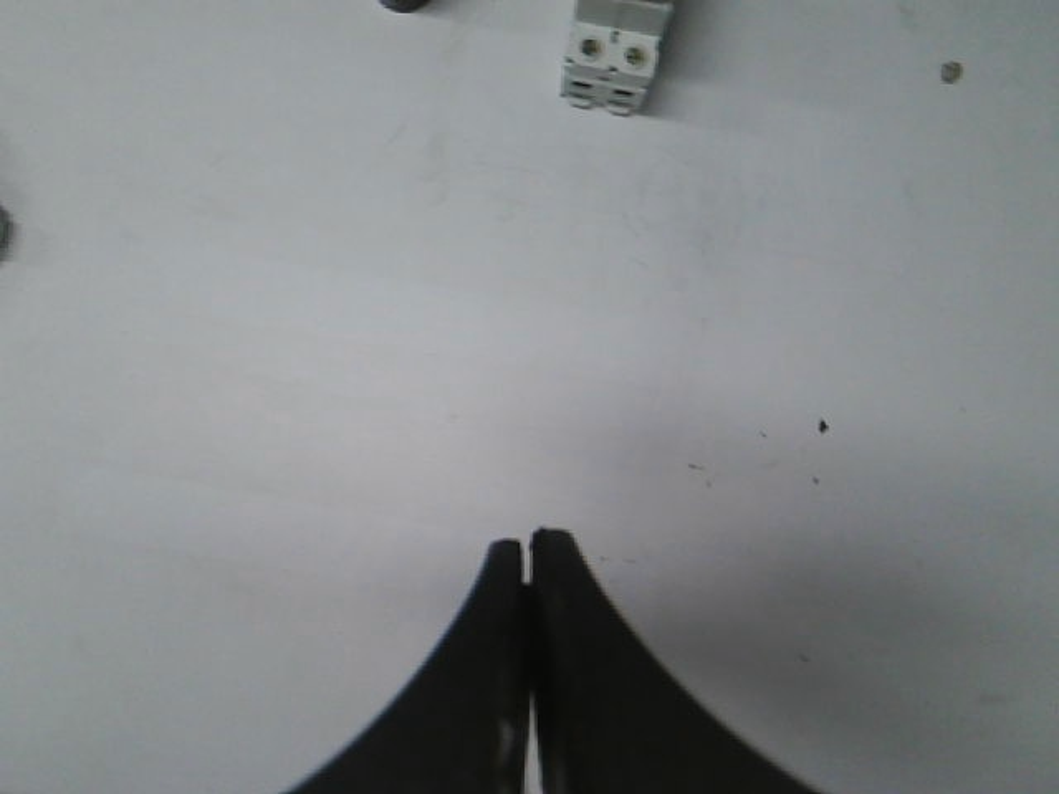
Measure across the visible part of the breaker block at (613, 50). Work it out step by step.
Physical span ≈ 3.6 cm
Endpoints: (568, 41), (659, 61)
Span in the image = √((659 - 568)² + (61 - 41)²) = 93 px
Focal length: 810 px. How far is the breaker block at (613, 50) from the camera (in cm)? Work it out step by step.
Distance = focal length · physical span / span in the image = 810 · 3.6 / 93 = 31.4 cm
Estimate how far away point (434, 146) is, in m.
0.36
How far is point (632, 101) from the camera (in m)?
0.35
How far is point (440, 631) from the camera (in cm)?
35.1
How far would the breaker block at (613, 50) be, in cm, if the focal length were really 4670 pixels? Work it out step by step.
Distance = focal length · physical span / span in the image = 4670 · 3.6 / 93 = 180.8 cm
